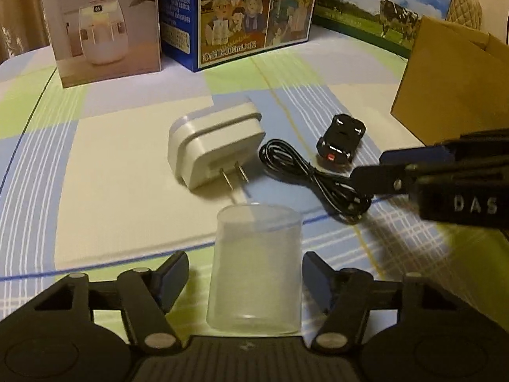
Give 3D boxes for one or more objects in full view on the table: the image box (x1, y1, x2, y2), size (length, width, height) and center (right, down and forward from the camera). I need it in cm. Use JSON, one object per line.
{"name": "white power adapter", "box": [167, 102, 265, 190], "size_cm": [6.1, 2.3, 6.0], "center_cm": [-2.6, -2.3, 19.8]}

